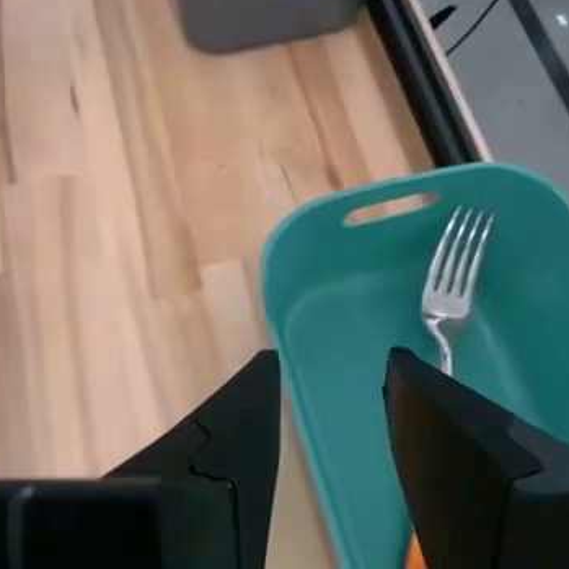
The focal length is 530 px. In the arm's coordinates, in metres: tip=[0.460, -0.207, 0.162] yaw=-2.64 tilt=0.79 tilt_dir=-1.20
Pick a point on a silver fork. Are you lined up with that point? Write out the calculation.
Silver fork: pixel (449, 289)
Where the gripper would land if lowered straight down: (267, 451)
Offset right in the picture ≈ 0.088 m
Offset up in the picture ≈ 0.077 m
Picture right, in the arm's axes = (cos(yaw), sin(yaw)) = (cos(-2.64), sin(-2.64)) = (-0.877, -0.481)
Picture up, in the arm's axes = (-sin(yaw), cos(yaw)) = (0.481, -0.877)
Move = offset right × picture right + offset up × picture up = 0.088 × (-0.877, -0.481) + 0.077 × (0.481, -0.877) = (-0.040, -0.110) m
Goal = tip + move = (0.460, -0.207) + (-0.040, -0.110) = (0.420, -0.317) m
Length of the move = √((-0.040)² + (-0.110)²) = 0.117 m
Lined up (within 0.02 m)? 0.117 ≥ 0.02, so no
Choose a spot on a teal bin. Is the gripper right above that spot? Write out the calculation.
Teal bin: pixel (555, 354)
Where the gripper would land if lowered straight down: (267, 451)
Offset right in the picture ≈ 0.136 m
Offset up in the picture ≈ 0.044 m
Picture right, in the arm's axes = (cos(yaw), sin(yaw)) = (cos(-2.64), sin(-2.64)) = (-0.877, -0.481)
Picture up, in the arm's axes = (-sin(yaw), cos(yaw)) = (0.481, -0.877)
Move = offset right × picture right + offset up × picture up = 0.136 × (-0.877, -0.481) + 0.044 × (0.481, -0.877) = (-0.098, -0.104) m
Goal = tip + move = (0.460, -0.207) + (-0.098, -0.104) = (0.362, -0.311) m
Length of the move = √((-0.098)² + (-0.104)²) = 0.143 m
Lined up (within 0.02 m)? 0.143 ≥ 0.02, so no
